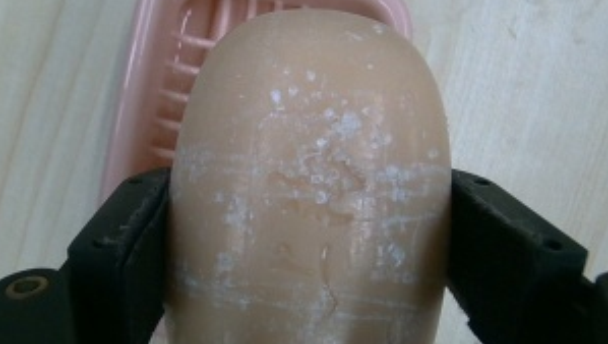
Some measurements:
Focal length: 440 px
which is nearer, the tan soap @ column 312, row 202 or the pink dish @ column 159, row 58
tan soap
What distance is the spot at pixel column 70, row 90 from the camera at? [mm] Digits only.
161
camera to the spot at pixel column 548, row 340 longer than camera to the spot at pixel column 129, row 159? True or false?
False.
